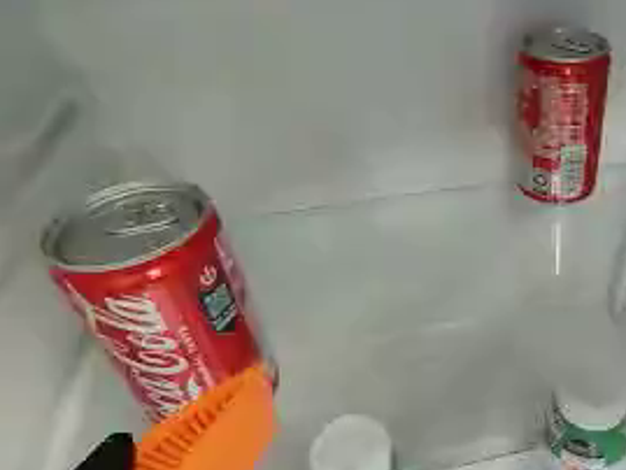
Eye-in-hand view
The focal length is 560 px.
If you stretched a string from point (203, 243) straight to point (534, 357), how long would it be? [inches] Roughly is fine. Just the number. 13
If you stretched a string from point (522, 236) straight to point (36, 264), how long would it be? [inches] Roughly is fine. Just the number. 12
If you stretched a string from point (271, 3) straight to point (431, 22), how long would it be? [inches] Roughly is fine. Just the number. 4
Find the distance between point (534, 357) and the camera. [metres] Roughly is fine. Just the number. 0.45
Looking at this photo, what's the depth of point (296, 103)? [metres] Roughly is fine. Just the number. 0.38
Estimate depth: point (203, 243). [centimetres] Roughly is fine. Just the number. 22
